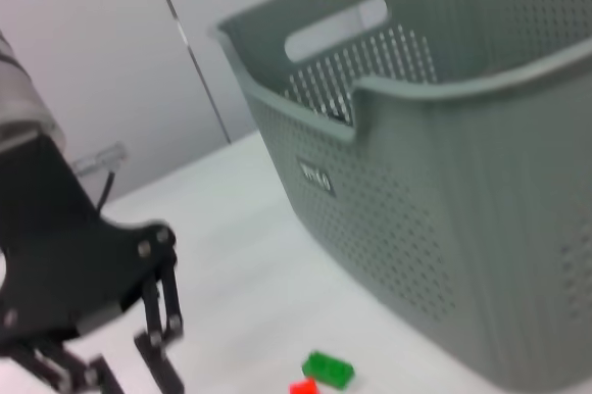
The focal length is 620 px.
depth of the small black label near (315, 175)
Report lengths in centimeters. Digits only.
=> 41.7
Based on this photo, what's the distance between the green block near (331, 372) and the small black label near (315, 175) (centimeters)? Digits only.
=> 12.6
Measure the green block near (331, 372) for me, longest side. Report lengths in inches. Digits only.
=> 1.3
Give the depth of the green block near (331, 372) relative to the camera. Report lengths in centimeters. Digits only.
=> 38.5
